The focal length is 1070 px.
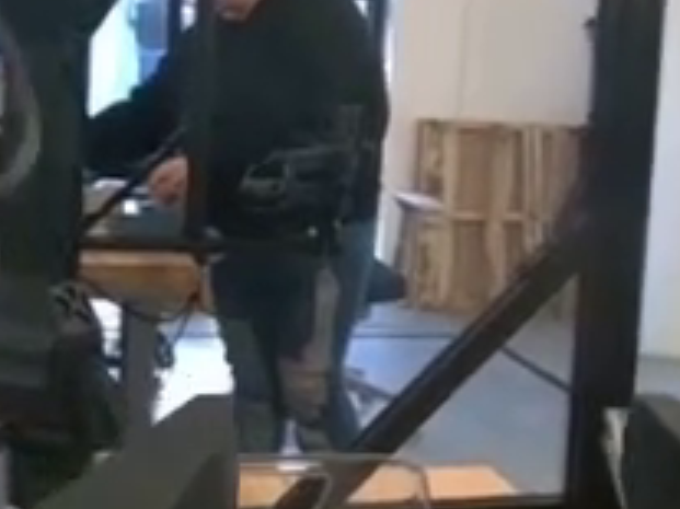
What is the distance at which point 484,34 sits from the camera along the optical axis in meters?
4.58

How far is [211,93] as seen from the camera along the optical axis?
2.08 metres

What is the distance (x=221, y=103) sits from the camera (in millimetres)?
2108

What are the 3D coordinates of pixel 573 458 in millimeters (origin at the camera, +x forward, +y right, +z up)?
(723, 158, -138)

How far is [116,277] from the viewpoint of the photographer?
1915mm

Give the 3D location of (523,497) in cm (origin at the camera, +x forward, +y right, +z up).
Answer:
(77.1, 13.3, -17.6)

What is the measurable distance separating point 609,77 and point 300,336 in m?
1.55

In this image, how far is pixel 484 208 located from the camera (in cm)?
466.8

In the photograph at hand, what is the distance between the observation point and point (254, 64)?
2106 mm

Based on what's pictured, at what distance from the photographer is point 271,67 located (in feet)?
6.90

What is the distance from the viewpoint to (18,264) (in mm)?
624

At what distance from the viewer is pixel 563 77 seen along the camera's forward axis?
4622mm

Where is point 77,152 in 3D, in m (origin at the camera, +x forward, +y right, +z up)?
(0.627, -0.154, 0.060)
